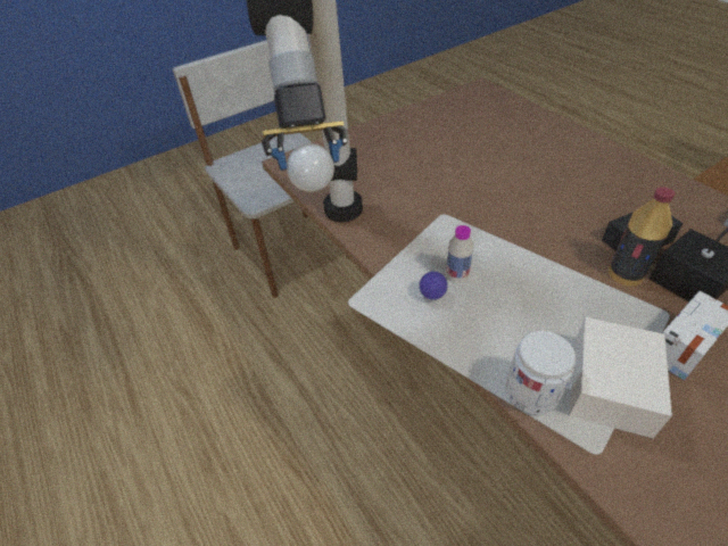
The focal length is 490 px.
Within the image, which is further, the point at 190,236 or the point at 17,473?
the point at 190,236

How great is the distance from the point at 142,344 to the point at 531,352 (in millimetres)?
1644

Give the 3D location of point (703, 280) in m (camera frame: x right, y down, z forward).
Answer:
(0.626, 0.014, 0.899)

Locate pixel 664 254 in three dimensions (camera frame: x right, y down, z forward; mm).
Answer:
(577, -36, 935)

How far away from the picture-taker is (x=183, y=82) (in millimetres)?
1711

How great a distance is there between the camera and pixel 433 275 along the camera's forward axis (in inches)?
37.27

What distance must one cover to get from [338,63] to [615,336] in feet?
2.21

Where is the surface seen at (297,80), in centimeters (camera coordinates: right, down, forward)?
(-8.9, -25.7, 65.1)

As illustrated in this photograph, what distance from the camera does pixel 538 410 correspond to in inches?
30.72

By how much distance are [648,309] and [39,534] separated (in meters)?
1.75

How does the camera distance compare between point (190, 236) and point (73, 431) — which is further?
point (190, 236)

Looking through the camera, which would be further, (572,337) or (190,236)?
(190,236)

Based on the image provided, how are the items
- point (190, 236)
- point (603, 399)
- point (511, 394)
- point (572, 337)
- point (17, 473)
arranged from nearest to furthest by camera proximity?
point (603, 399), point (511, 394), point (572, 337), point (17, 473), point (190, 236)

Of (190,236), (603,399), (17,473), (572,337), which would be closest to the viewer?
(603,399)

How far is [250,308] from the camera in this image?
202.8cm

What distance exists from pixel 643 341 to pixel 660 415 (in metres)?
0.13

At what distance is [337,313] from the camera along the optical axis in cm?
198.9

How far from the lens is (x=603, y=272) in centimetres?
101.0

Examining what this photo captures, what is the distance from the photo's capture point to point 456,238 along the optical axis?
0.94m

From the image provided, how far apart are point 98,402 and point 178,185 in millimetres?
1318

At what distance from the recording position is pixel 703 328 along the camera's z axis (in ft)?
2.65

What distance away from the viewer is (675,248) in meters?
0.94

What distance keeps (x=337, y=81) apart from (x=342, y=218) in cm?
33.5
